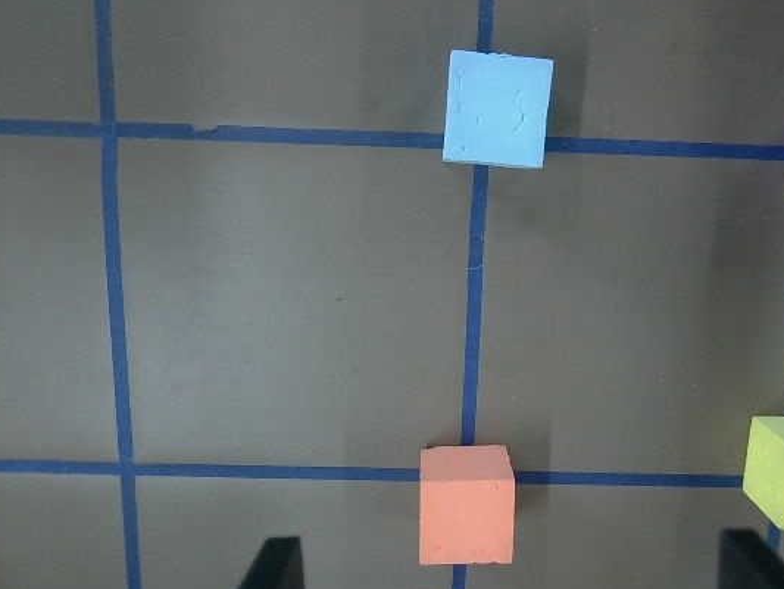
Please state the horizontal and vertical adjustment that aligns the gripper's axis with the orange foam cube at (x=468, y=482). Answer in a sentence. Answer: Shift 0.5 cm left and 8.7 cm down.
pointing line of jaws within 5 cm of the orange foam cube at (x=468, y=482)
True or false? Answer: false
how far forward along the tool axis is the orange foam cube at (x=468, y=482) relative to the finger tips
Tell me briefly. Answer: Something like 26.8 cm.
